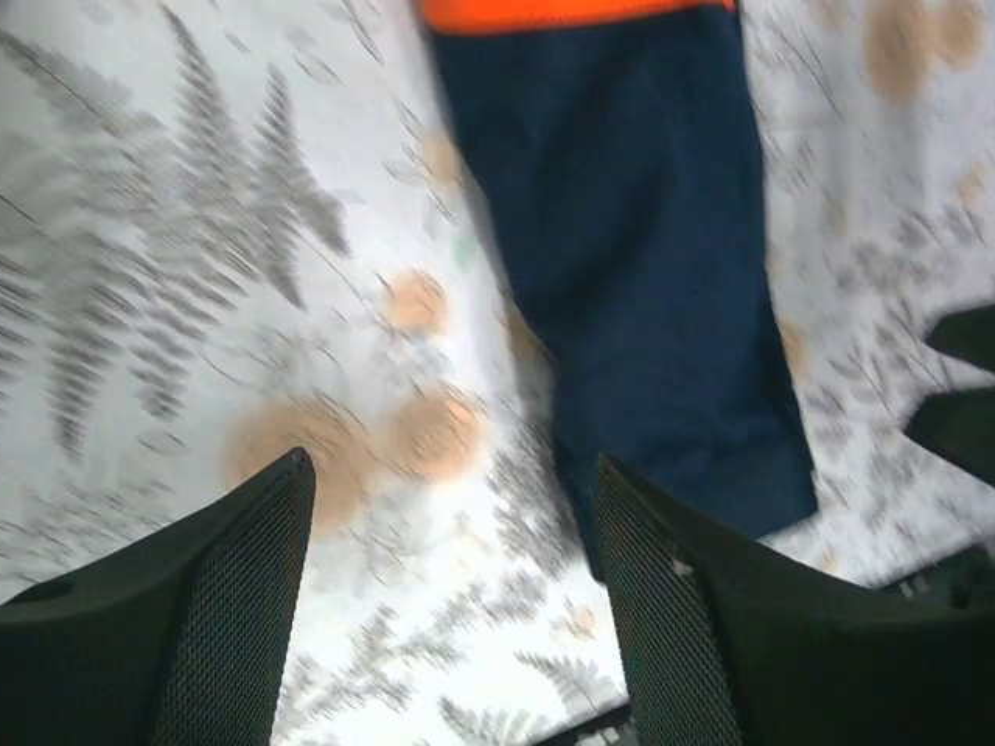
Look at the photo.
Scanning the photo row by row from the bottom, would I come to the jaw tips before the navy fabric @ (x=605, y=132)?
Yes.
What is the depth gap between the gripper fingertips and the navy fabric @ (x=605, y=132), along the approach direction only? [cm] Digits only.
9.2
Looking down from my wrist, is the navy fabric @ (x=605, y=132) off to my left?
No.
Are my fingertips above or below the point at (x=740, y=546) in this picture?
Above.
